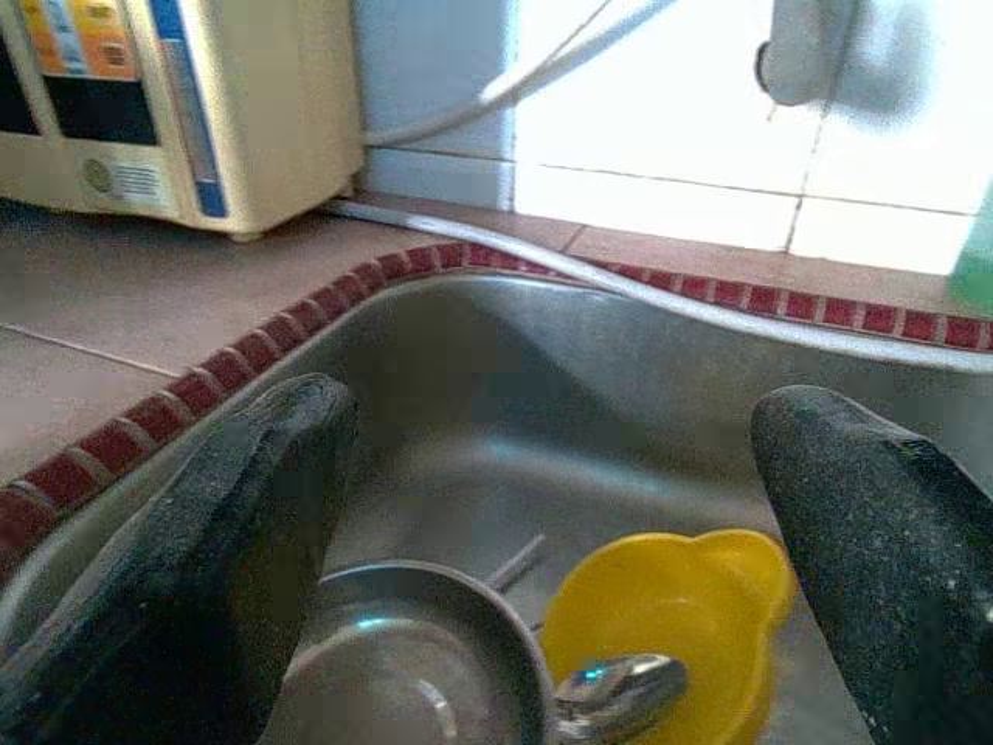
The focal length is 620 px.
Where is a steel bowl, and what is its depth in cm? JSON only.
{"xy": [402, 666], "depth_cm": 30.5}
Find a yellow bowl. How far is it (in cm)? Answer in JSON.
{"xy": [666, 621], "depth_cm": 28.8}
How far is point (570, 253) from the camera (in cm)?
38.9
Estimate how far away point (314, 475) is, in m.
0.08
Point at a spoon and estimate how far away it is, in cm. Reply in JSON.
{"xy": [615, 691], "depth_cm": 26.6}
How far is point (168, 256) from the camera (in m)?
0.37
